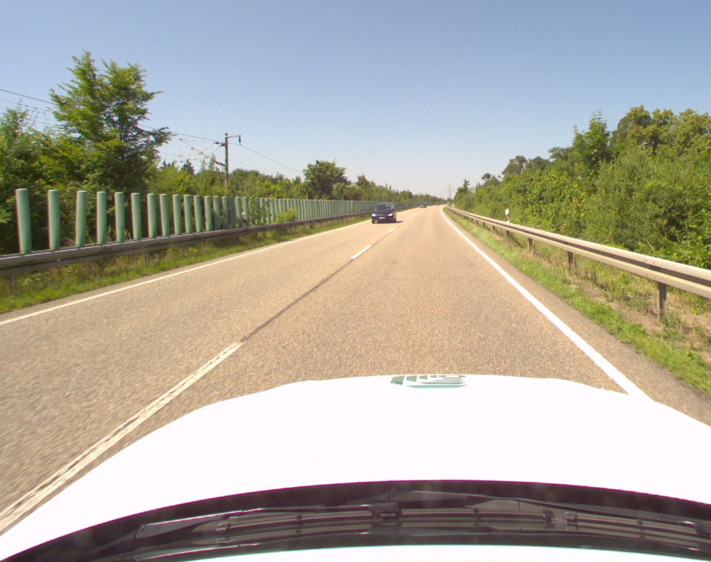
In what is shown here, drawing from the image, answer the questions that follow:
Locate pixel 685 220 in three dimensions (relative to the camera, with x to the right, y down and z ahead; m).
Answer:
(8.63, -1.47, 10.88)

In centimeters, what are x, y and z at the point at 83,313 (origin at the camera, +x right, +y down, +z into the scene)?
(-392, 41, 762)

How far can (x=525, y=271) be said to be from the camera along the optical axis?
9637mm

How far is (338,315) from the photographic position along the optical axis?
649 centimetres

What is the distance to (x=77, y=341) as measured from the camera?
19.6ft

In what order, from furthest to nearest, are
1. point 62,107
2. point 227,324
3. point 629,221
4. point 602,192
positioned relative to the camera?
point 62,107 > point 602,192 > point 629,221 > point 227,324

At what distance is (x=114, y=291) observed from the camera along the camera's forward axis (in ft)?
30.9

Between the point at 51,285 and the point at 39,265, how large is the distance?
1.63ft

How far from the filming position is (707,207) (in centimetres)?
1103

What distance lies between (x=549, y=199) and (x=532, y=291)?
18808 mm

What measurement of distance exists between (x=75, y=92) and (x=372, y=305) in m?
15.3

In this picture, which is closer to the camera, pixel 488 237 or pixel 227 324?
pixel 227 324

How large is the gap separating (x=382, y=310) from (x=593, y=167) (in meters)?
13.3

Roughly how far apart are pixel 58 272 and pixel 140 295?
2.94 metres

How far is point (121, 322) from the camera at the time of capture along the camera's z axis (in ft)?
22.8

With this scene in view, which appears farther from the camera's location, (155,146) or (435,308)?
(155,146)

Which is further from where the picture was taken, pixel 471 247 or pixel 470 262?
pixel 471 247

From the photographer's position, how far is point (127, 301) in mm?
8451

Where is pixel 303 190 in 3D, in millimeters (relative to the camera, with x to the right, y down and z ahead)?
(-5355, -9614, 49850)

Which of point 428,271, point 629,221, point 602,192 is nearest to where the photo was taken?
point 428,271

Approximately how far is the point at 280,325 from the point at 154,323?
1.69 metres

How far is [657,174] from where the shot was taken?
11853 mm

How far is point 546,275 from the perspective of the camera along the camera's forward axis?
29.3ft
